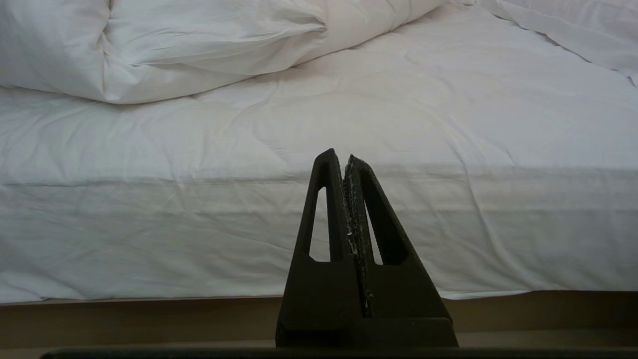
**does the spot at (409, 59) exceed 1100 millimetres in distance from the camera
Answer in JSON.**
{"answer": false}

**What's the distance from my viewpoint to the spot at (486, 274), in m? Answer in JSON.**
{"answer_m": 0.473}

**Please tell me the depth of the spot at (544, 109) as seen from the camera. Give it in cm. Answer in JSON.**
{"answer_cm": 46.6}

